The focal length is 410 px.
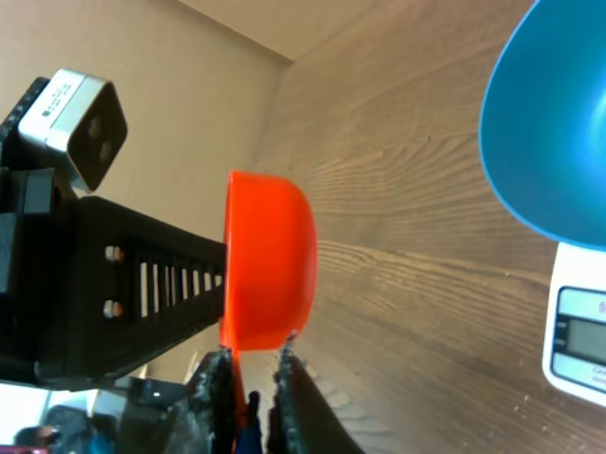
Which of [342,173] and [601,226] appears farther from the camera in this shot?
[342,173]

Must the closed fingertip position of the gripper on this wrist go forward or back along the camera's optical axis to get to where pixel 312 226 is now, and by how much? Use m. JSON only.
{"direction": "forward", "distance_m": 0.034}

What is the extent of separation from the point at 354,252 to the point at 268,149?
1.475 feet

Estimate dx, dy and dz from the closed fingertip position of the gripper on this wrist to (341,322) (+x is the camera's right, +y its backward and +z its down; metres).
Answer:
(0.054, -0.395, 0.078)

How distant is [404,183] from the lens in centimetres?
46.1

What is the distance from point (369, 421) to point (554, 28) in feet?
1.16

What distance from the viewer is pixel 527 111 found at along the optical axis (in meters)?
0.26

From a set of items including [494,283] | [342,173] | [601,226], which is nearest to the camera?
[601,226]

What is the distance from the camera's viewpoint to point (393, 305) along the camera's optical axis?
42.2 cm

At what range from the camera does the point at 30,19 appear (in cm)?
71.3

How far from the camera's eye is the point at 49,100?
16.4 cm

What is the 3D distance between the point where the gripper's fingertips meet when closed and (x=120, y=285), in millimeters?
76

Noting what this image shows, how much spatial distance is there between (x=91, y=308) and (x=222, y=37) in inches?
33.82

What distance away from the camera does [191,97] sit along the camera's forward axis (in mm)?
860

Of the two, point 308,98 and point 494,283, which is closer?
point 494,283

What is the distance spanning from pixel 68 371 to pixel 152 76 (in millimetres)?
818

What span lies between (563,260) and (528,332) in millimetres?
61

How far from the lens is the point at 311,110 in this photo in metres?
0.74

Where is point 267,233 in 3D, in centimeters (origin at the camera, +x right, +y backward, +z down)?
(-1.0, -11.7, 0.2)

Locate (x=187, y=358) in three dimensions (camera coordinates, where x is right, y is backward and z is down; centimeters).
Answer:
(-25.8, -89.3, 29.4)

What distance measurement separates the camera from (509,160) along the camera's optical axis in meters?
0.24

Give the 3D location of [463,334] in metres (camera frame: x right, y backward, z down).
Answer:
(0.129, -0.345, 0.087)

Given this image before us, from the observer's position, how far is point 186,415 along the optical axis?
63 millimetres

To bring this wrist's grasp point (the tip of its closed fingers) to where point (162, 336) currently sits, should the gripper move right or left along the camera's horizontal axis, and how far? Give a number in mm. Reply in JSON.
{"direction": "left", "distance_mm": 41}

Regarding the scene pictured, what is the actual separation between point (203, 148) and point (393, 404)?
26.63 inches

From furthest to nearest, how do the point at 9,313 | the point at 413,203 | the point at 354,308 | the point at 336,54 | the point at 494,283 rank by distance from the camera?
the point at 336,54 → the point at 354,308 → the point at 413,203 → the point at 494,283 → the point at 9,313

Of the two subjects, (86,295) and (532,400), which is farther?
(532,400)
